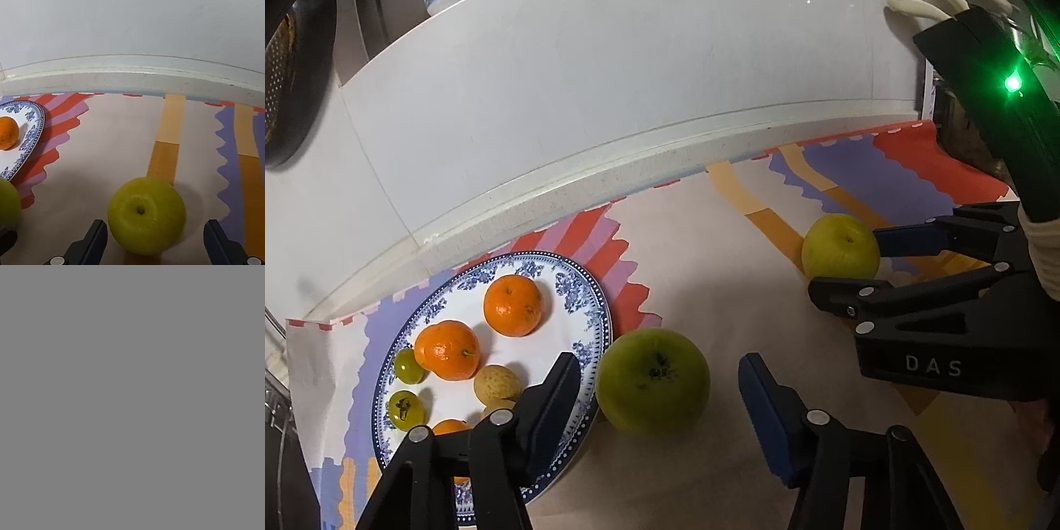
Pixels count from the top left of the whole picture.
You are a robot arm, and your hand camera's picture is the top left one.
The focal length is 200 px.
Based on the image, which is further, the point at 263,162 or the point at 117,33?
the point at 117,33

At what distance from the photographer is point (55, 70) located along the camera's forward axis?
28.4cm

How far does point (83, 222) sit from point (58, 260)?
2.91 inches

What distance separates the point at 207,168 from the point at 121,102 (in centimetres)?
13.7

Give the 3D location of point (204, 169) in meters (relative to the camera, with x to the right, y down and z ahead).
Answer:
(0.066, 0.033, 0.169)

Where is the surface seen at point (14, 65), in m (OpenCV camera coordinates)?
(-0.216, -0.132, 0.300)

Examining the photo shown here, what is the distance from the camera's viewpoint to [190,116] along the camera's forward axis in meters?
0.22

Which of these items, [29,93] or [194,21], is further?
[29,93]

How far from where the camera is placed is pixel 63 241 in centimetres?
12.8

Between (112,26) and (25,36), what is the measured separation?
15.3 centimetres

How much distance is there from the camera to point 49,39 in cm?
25.4

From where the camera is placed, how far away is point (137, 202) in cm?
10.2

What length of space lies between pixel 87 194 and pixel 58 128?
112 millimetres

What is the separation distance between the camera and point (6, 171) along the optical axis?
0.17 m

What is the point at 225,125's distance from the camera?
0.696 feet

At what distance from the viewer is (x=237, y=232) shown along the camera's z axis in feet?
0.39

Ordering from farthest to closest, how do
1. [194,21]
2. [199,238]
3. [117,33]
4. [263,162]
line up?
[117,33]
[194,21]
[263,162]
[199,238]
